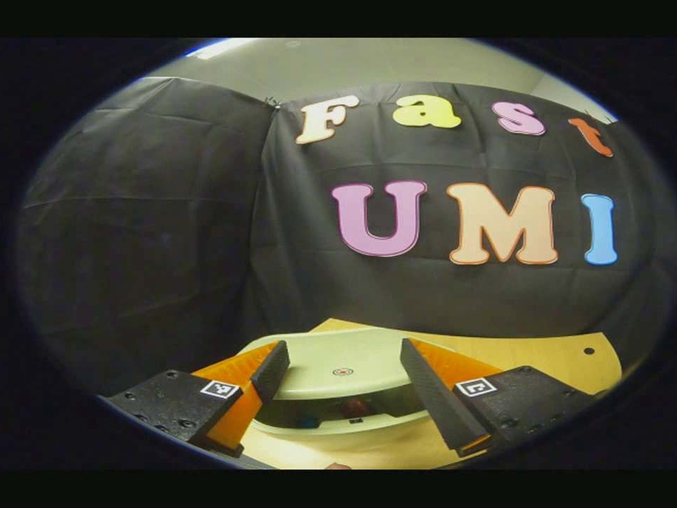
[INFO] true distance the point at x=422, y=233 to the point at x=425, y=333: 41.2 cm
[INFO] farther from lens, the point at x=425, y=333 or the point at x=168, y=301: the point at x=425, y=333
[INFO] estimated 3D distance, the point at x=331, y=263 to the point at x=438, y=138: 63.7 cm
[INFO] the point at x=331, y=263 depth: 84.1 cm
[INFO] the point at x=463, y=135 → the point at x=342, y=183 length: 46.1 cm
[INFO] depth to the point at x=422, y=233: 63.4 cm
